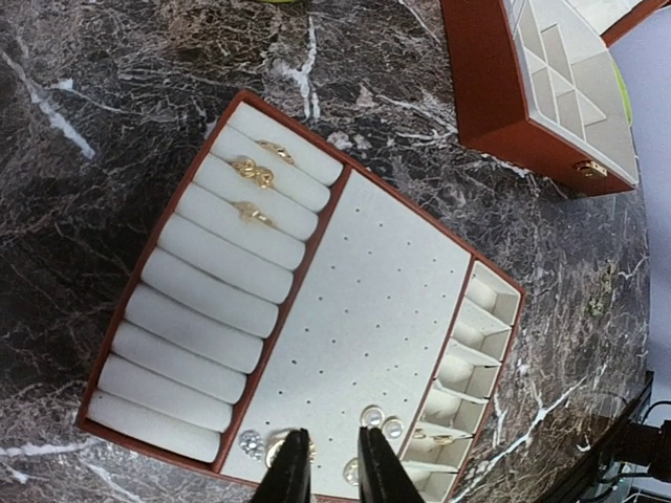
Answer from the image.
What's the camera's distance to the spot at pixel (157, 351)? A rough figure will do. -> That's 5 in.
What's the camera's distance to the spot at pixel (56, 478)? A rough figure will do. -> That's 4 in.
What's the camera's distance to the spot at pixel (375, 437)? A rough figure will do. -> That's 3 in.
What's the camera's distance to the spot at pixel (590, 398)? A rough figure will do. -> That's 13 in.
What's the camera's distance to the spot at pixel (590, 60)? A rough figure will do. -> That's 12 in.
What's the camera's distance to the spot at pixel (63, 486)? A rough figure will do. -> That's 4 in.
